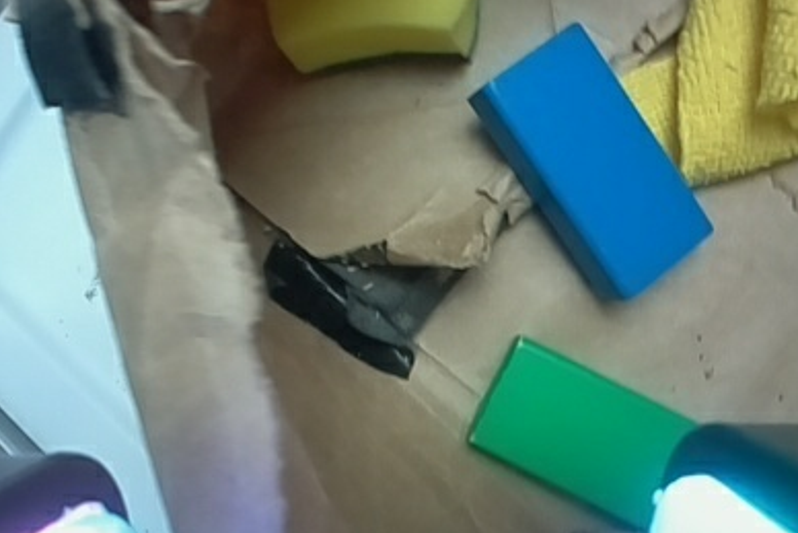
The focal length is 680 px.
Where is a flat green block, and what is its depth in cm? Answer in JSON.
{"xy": [578, 435], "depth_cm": 16.1}
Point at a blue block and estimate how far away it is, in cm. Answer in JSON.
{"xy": [591, 159], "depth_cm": 15.5}
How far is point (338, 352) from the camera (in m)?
0.173
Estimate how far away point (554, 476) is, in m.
0.161
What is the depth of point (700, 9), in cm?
15.8
